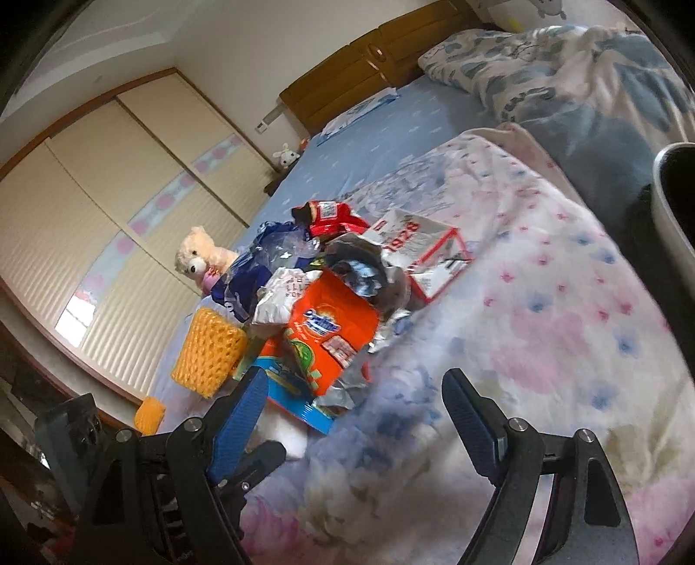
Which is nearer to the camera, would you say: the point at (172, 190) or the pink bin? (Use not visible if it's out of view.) not visible
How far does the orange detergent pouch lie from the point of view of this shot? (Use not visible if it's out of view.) approximately 5.7 in
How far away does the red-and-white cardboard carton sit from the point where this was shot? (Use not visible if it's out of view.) approximately 6.4 in
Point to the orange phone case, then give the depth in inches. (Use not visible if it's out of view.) not visible
